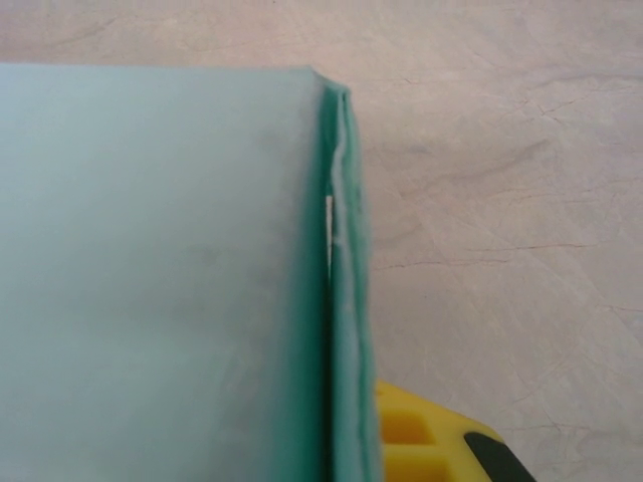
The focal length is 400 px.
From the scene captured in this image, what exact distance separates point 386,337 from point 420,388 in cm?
2.6

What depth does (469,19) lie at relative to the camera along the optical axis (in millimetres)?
291

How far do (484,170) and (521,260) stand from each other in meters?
0.058

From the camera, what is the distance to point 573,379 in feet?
0.561

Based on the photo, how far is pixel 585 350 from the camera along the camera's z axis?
0.176 meters

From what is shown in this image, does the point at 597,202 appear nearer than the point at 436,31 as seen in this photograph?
Yes

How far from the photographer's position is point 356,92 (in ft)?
0.872

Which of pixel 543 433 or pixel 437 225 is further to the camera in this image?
pixel 437 225

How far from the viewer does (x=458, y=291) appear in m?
0.194

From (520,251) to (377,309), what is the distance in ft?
0.264

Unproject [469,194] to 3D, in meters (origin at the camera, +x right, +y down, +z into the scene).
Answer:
(0.085, -0.027, 0.220)

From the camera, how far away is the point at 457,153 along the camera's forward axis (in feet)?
0.769

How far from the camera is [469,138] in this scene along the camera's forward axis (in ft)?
0.784

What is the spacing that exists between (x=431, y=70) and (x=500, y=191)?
0.105 metres

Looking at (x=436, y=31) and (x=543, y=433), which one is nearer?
(x=543, y=433)

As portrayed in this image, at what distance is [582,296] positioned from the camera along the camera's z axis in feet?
0.615

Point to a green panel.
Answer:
[151, 271]

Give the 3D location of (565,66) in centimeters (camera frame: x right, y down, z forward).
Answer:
(16.5, -11.7, 26.0)
